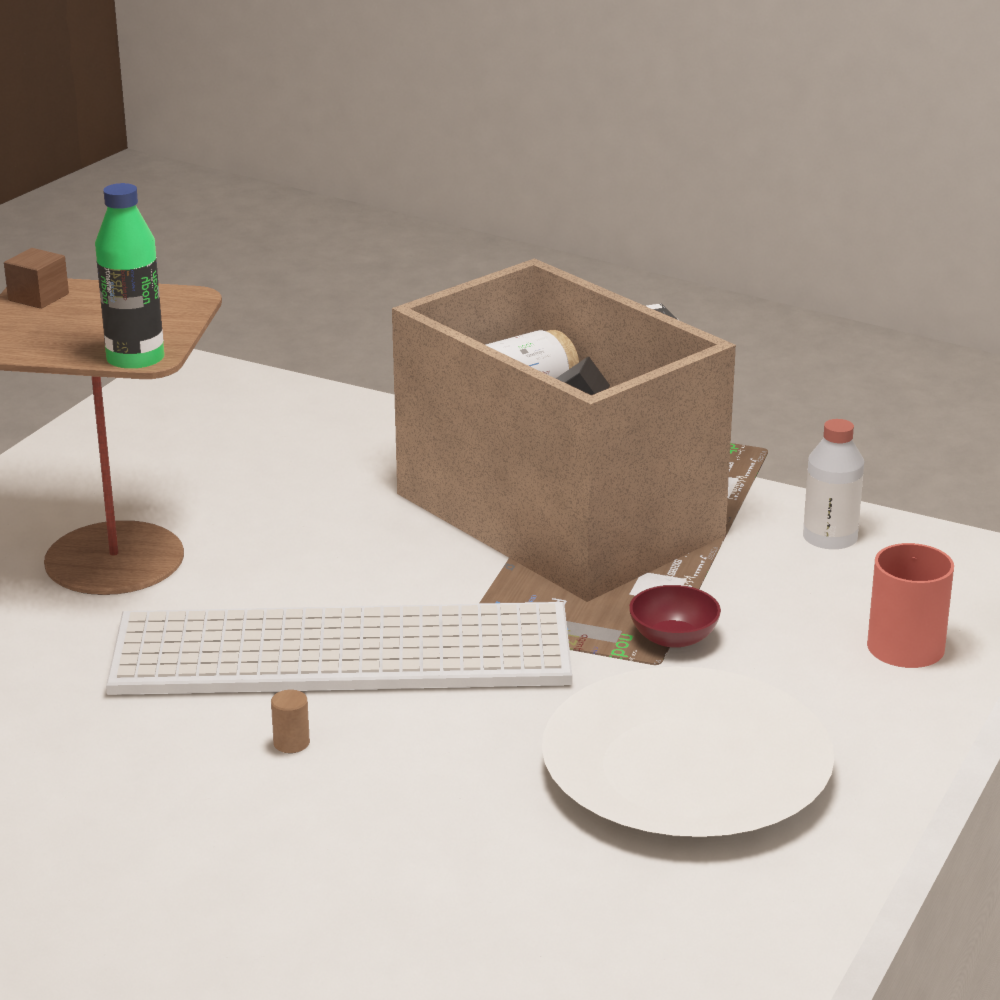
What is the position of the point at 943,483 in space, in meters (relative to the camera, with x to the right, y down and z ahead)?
(0.833, -0.031, 4.130)

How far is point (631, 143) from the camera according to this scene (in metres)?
4.90

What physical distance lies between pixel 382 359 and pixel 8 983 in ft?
9.81

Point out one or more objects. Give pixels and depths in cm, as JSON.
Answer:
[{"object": "keyboard", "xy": [340, 648], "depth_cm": 209.3}, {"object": "cylinder", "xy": [290, 721], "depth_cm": 195.3}]

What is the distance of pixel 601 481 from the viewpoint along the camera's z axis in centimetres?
213.8

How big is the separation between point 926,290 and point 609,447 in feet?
8.80

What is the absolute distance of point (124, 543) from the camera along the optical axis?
2.29 metres

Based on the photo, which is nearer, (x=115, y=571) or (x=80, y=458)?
(x=115, y=571)

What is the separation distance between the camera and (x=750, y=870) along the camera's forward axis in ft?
5.98

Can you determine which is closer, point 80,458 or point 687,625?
point 687,625

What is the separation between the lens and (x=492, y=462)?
2236 millimetres

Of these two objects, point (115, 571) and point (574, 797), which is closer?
point (574, 797)

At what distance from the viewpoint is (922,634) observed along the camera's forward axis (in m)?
2.07

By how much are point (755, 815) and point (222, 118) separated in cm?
396.7

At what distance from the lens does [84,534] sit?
2302mm

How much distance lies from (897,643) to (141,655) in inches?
28.15

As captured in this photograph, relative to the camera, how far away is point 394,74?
16.994 feet

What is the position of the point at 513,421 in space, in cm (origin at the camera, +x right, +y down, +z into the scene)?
(1.3, -7.8, 218.7)
